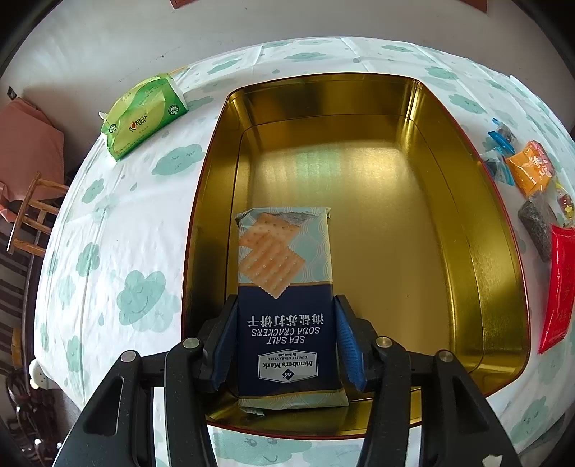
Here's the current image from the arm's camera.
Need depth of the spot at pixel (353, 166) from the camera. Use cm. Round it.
16 cm.
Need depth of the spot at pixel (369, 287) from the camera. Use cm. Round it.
13 cm.
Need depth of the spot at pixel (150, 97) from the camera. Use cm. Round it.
21 cm.
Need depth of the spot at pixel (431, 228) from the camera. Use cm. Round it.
13 cm.
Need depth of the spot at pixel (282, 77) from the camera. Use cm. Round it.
25 cm.
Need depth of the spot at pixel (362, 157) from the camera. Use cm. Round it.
17 cm.
